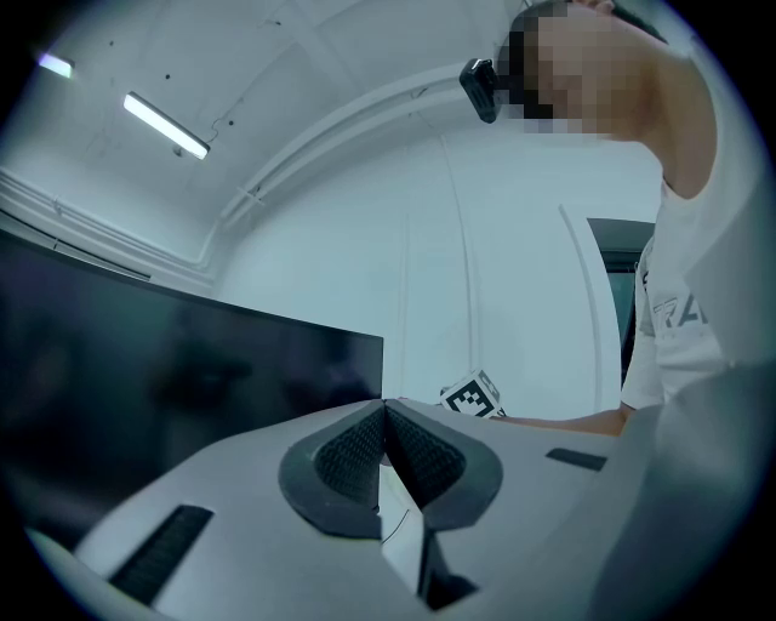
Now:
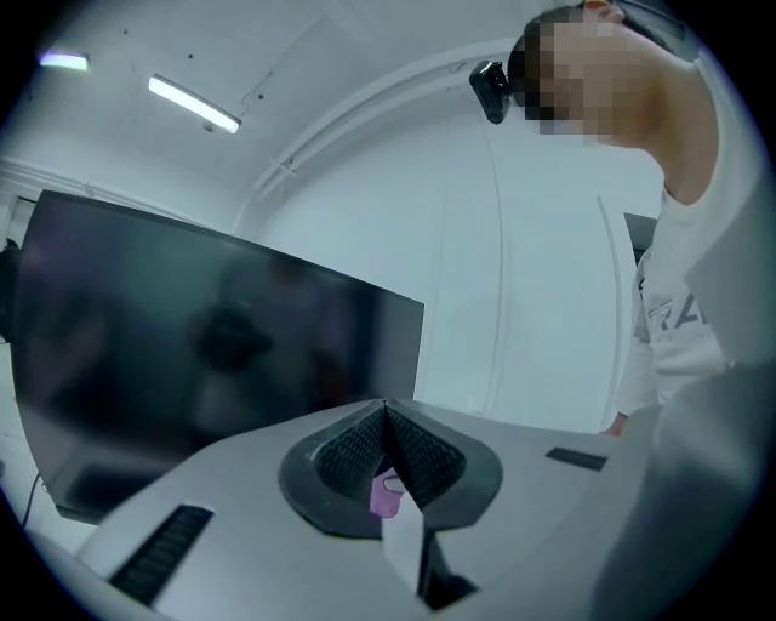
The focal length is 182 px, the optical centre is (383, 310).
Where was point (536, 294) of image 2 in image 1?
[507, 309]
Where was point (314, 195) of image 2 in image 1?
[281, 223]
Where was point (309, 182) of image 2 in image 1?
[277, 210]
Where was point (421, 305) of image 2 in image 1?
[380, 339]
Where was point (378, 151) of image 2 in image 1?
[343, 177]
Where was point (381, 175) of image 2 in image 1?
[345, 201]
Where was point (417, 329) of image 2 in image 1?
[378, 367]
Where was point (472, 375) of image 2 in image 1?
hidden
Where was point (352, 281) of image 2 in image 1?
[286, 323]
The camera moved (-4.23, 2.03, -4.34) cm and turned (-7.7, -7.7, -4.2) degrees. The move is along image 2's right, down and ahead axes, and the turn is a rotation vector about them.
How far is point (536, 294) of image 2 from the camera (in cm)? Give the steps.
Same point in image 1: (507, 309)
Lens distortion: too large to triangulate
Estimated depth ≈ 64.0 cm
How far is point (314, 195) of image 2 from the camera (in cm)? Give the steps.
Same point in image 1: (281, 223)
Lens distortion: too large to triangulate
Estimated depth ≈ 183.9 cm
